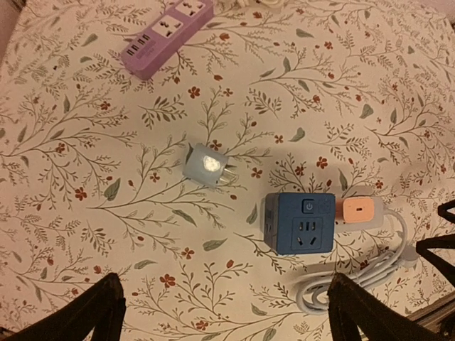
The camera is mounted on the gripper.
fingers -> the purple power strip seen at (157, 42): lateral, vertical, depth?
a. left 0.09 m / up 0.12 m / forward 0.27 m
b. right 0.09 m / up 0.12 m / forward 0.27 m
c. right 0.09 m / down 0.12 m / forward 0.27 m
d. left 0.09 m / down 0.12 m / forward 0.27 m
a
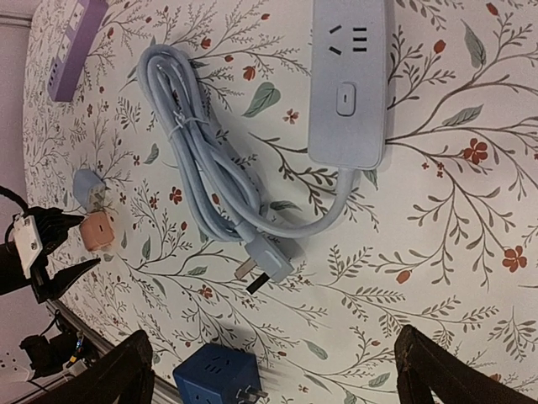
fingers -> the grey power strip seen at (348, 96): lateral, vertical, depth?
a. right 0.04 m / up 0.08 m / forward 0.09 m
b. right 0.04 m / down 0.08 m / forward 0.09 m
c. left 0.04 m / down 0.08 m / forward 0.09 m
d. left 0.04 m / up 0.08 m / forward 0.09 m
a
